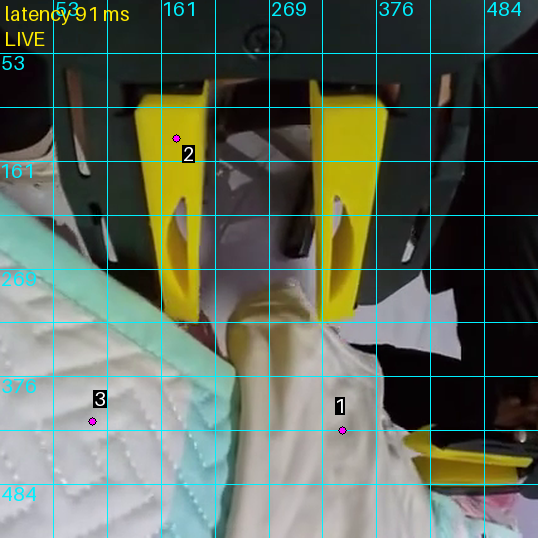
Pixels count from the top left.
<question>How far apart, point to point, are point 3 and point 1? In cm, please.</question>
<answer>14.1 cm</answer>
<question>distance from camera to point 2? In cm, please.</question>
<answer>6.8 cm</answer>
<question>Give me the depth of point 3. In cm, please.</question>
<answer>8.6 cm</answer>
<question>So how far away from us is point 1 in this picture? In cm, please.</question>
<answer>18.2 cm</answer>
